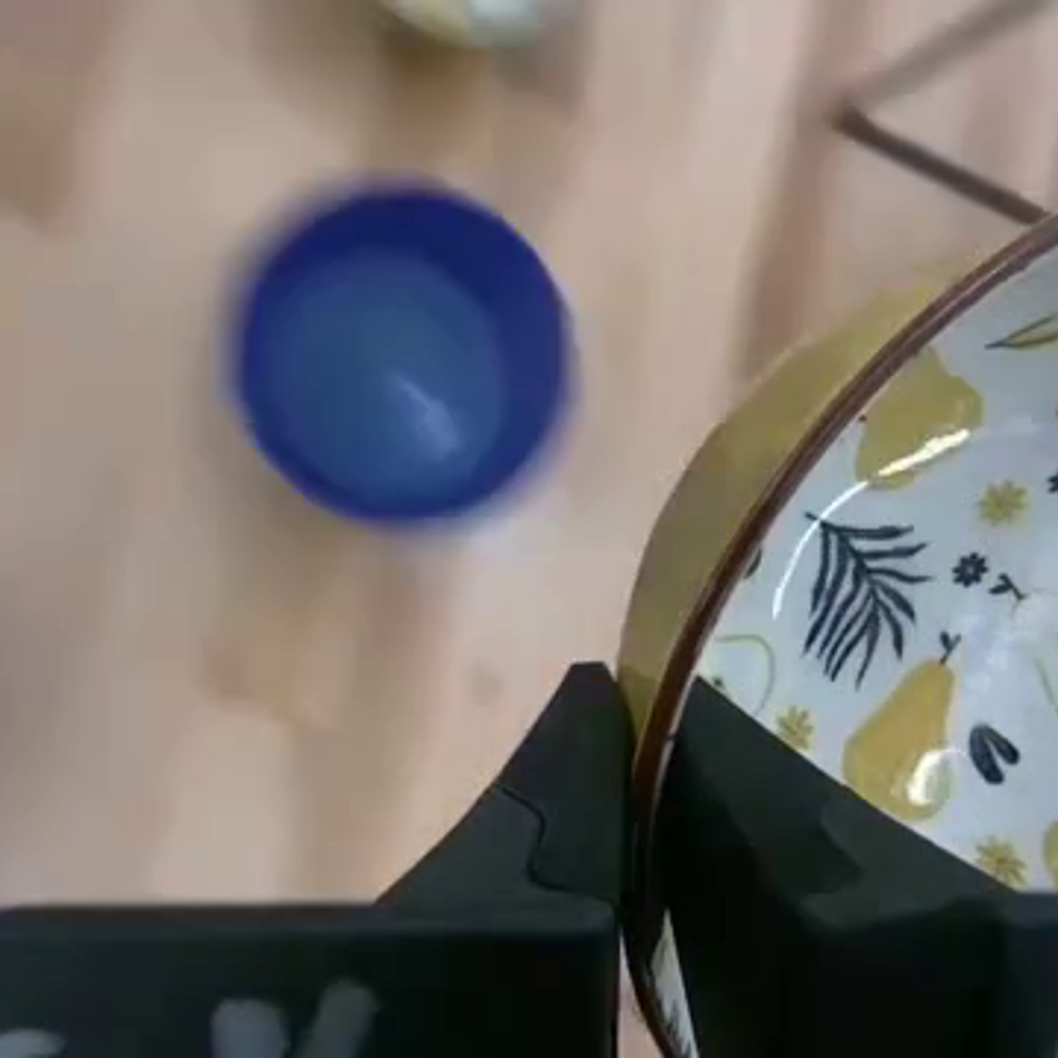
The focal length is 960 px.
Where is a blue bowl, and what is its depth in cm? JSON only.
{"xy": [404, 321], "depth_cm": 35.7}
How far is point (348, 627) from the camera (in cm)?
35.2
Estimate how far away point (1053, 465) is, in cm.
14.0
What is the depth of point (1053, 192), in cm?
47.6
